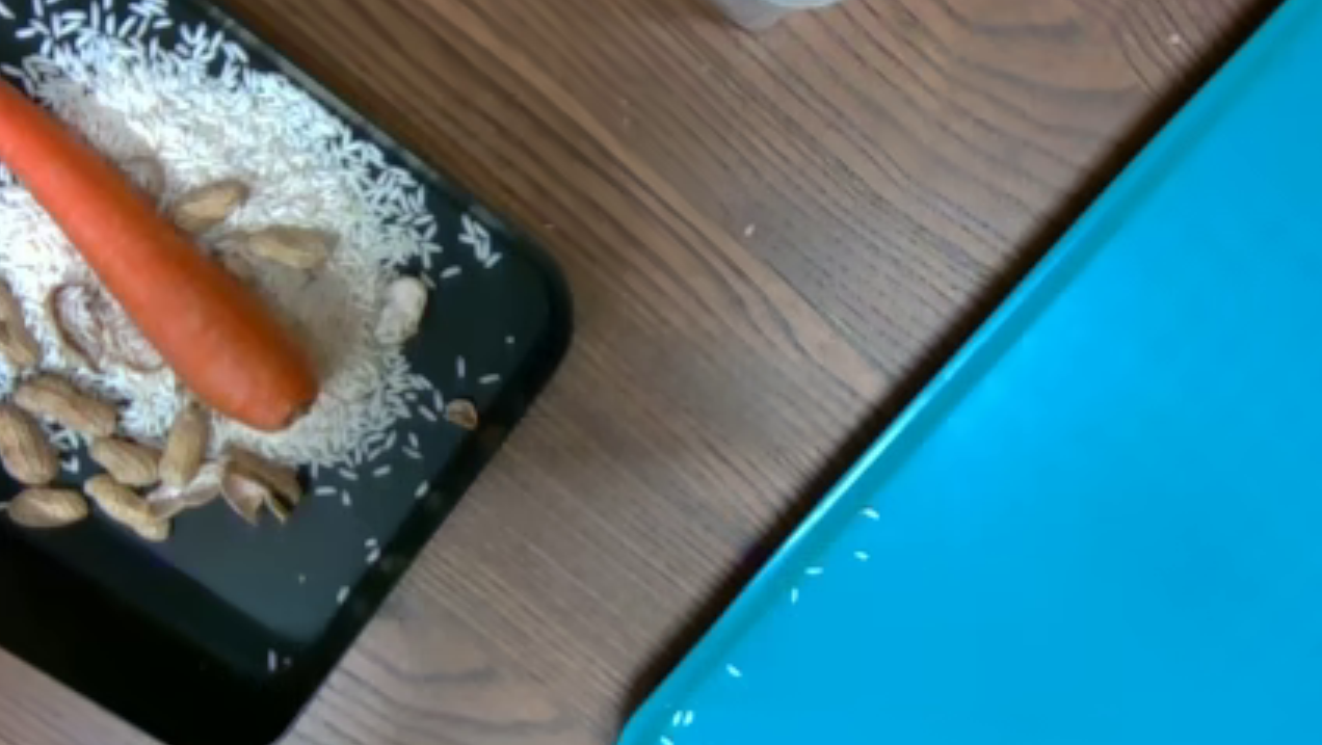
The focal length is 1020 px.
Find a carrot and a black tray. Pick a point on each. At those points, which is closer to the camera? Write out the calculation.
Carrot: at (219, 341), depth: about 27.7 cm
Black tray: at (194, 628), depth: about 32.8 cm
Compare the depths: 27.7 < 32.8
Closer: carrot
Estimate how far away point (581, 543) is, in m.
0.337
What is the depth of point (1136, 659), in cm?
35.9
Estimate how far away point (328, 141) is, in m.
0.296
